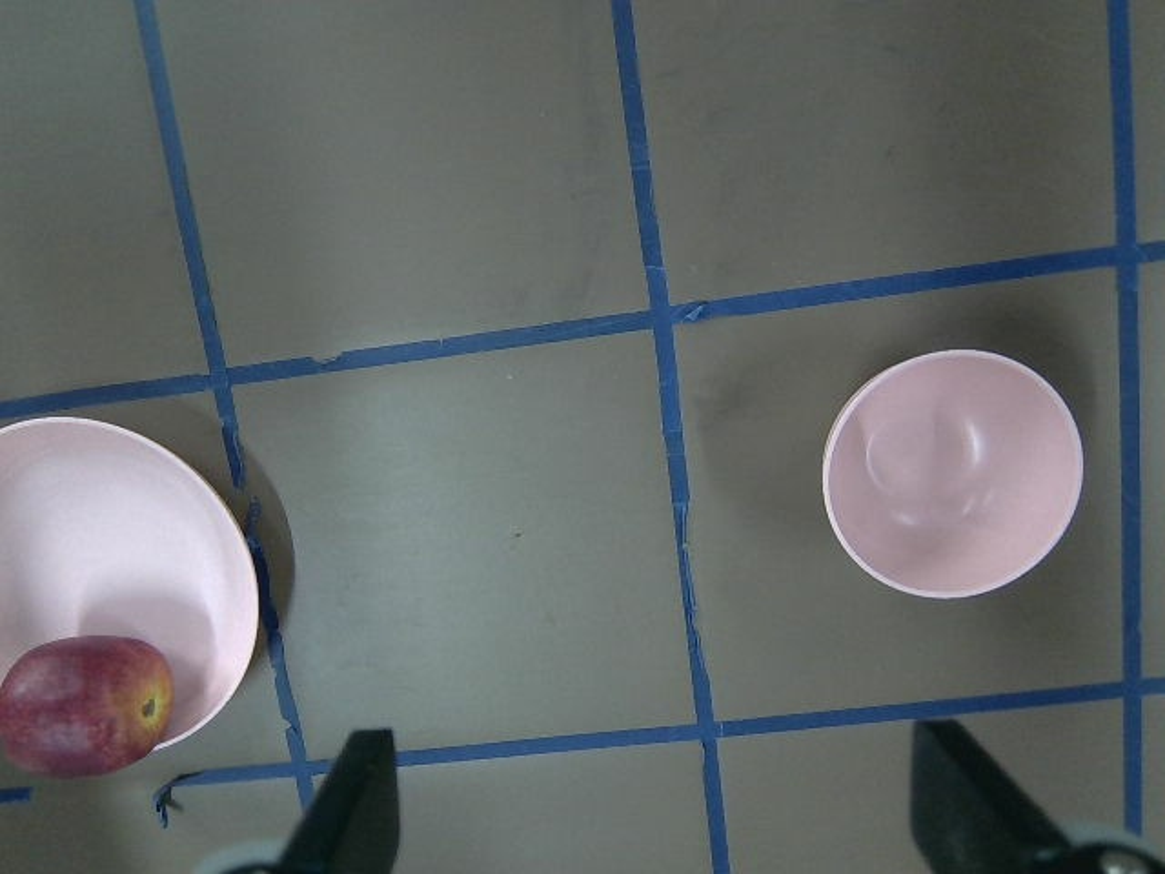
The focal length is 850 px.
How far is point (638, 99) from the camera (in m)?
0.417
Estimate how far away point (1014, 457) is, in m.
0.419
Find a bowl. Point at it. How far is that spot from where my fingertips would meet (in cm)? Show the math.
Where the fingertips would meet: at (649, 744), depth ~ 16.0 cm
Bowl: at (952, 472), depth ~ 43.9 cm
Ahead = object depth - fingertip depth = 43.9 - 16.0 = 27.9 cm
Right of the fingertips ~ 17.9 cm
Down from the fingertips ~ -4.1 cm
Total distance = sqrt(ahead**2 + right**2 + down**2) = sqrt(27.9**2 + 17.9**2 + (-4.1)**2) = 33.4 cm
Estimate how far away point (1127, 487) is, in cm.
44.3
